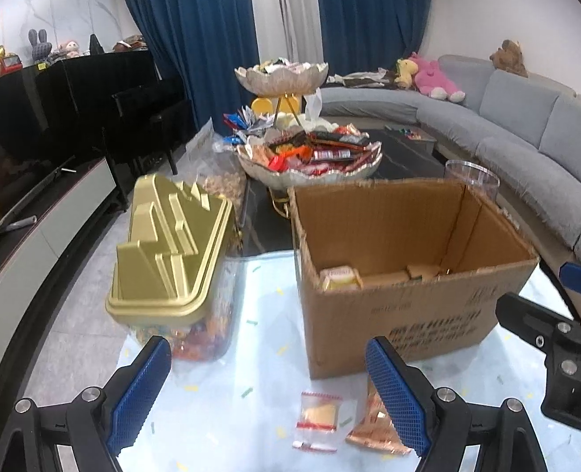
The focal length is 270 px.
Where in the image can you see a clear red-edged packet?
[319, 412]

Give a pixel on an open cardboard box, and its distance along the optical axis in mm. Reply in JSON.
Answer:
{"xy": [399, 319], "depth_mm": 197}

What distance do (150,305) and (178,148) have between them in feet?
7.78

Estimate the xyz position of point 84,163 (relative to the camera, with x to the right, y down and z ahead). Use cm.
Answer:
(-121.5, -47.7, 124.8)

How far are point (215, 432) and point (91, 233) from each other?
1424mm

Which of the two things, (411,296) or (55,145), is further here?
(55,145)

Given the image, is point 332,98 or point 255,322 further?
point 332,98

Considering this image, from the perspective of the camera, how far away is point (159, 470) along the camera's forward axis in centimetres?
17.3

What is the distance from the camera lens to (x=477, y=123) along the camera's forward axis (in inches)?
47.62

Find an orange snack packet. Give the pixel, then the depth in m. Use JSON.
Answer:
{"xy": [375, 431], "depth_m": 0.193}

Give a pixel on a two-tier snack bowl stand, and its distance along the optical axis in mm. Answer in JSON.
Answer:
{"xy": [311, 160], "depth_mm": 459}

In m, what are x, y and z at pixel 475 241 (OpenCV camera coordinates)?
(0.238, 0.001, 0.290)

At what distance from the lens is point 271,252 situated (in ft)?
1.45

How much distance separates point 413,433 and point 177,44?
278.3 cm

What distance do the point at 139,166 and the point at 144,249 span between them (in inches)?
78.00

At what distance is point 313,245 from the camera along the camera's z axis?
0.33 m

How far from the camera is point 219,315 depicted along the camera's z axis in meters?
0.28

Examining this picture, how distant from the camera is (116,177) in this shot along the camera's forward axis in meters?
1.38

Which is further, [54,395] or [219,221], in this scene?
[54,395]

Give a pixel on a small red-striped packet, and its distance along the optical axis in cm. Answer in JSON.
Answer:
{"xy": [314, 447], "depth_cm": 20.0}

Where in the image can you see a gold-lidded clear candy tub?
[170, 248]

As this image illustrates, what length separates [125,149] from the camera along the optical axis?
1.56 m

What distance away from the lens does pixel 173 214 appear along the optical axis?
0.27 metres
